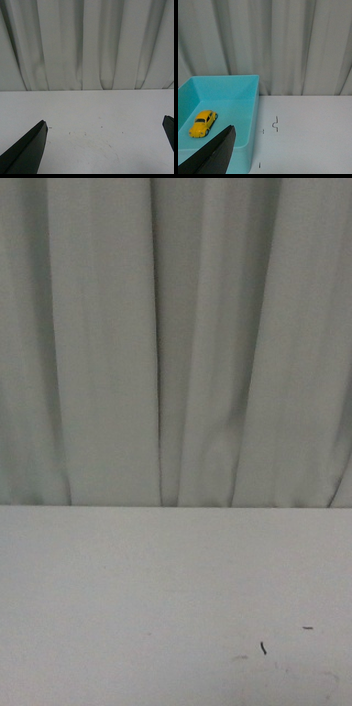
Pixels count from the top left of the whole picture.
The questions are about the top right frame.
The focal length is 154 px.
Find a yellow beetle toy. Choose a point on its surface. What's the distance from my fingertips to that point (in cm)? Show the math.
Where the fingertips would meet: pixel (294, 126), depth ≈ 10.2 cm
Yellow beetle toy: pixel (203, 123), depth ≈ 41.5 cm
Ahead = object depth - fingertip depth = 41.5 - 10.2 = 31.3 cm
Right of the fingertips ≈ -21.9 cm
Down from the fingertips ≈ 5.8 cm
Distance = √(ahead² + right² + down²) = √(31.3² + (-21.9)² + 5.8²) = 38.6 cm
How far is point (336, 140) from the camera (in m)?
0.423
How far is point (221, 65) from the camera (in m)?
0.505
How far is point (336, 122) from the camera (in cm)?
48.3
